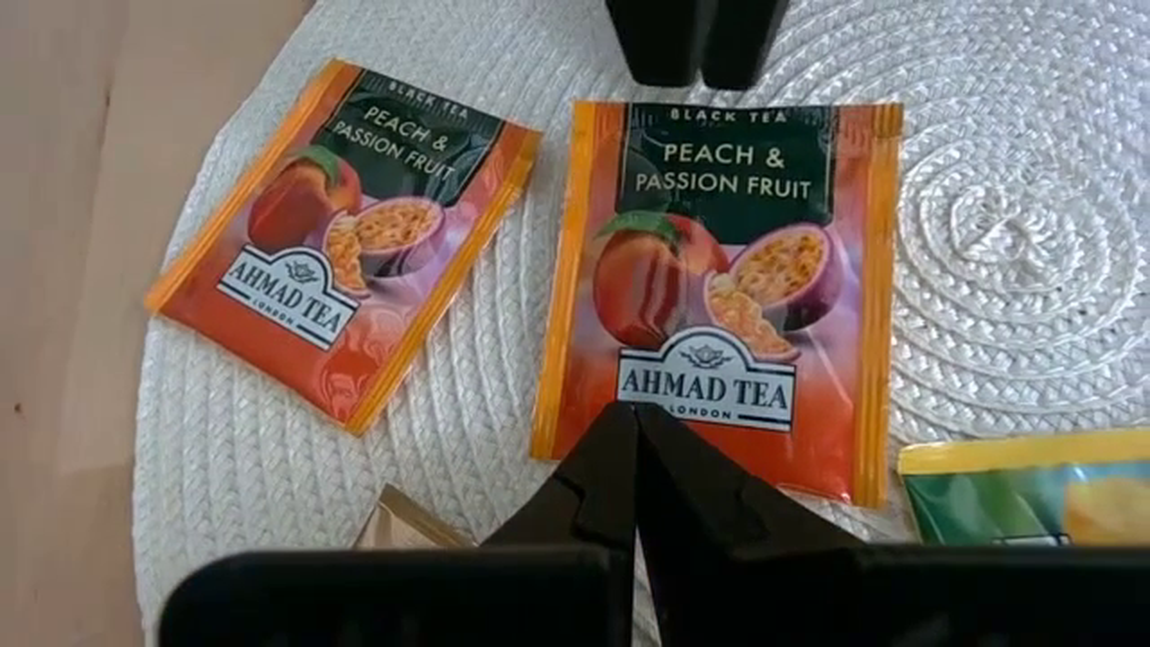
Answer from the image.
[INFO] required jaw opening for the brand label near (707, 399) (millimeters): 17
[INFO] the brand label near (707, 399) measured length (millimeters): 30
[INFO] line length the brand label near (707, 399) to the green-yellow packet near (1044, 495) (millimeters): 56
